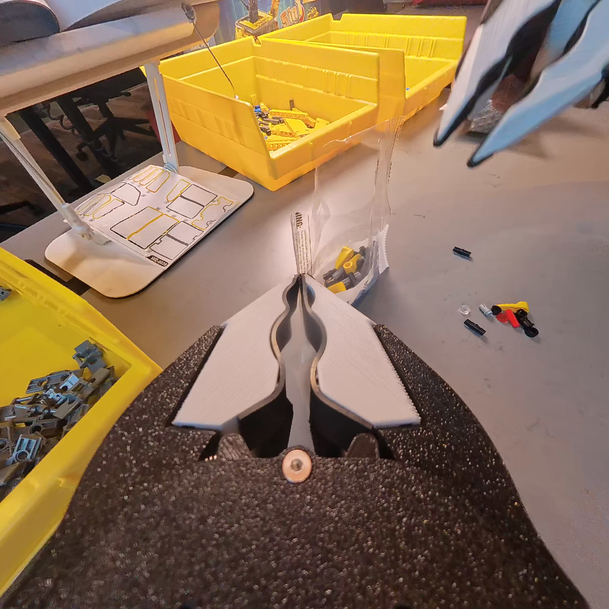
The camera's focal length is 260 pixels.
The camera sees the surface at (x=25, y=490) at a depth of 12 cm.
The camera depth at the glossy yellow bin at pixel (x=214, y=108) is 31 cm.
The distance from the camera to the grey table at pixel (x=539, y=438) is 16 cm.
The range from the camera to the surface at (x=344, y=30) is 53 cm.
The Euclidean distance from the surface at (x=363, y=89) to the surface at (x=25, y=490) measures 51 cm.
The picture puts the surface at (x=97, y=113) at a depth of 217 cm.
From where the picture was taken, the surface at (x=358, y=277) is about 20 cm away.
